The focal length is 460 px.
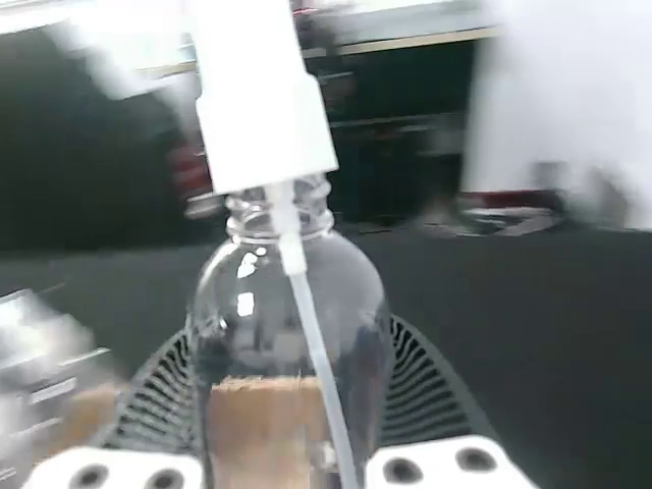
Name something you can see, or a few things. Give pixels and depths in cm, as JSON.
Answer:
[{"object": "bottle", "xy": [290, 326], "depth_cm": 9.4}]

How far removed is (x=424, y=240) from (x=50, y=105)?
33.90 inches

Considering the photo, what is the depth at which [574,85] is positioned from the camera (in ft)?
3.581

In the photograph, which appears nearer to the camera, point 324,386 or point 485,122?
point 324,386

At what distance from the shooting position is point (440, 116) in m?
1.586

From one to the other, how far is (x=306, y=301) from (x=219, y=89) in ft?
0.149

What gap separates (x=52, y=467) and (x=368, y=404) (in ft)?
0.196

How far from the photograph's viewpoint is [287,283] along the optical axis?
9.5 cm

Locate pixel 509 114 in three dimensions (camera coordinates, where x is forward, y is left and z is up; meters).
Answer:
(1.464, -0.595, 0.389)

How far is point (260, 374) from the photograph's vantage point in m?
0.094

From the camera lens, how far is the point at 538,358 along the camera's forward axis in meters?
0.293

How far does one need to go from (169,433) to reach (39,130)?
1.019m

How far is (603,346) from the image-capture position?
29.2 cm

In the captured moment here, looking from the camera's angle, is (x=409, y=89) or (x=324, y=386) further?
(x=409, y=89)

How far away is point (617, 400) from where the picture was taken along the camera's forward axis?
263 mm

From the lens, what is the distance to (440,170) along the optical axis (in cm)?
169.0

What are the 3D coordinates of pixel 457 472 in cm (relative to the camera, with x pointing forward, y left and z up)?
(7.5, -2.2, -3.8)

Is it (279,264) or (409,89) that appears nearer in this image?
(279,264)
